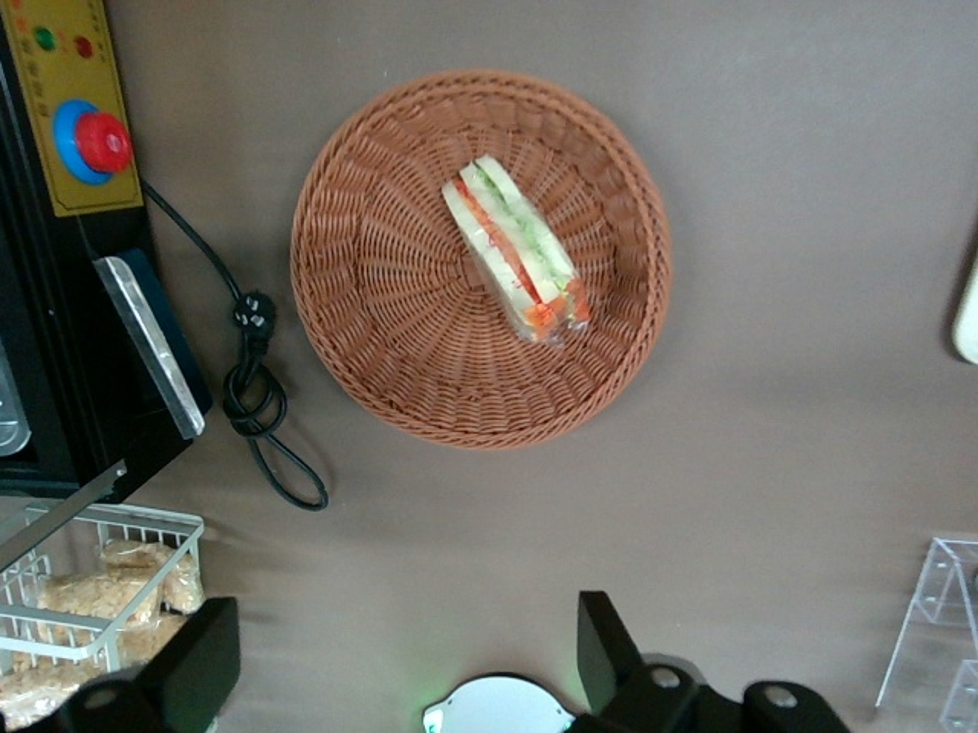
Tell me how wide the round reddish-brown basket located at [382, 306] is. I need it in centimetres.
29.0 centimetres
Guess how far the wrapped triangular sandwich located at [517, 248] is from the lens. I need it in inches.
15.7 inches
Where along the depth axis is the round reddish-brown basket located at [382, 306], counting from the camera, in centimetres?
51.5 centimetres
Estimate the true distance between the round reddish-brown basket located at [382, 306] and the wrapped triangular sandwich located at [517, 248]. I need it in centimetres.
16.4 centimetres
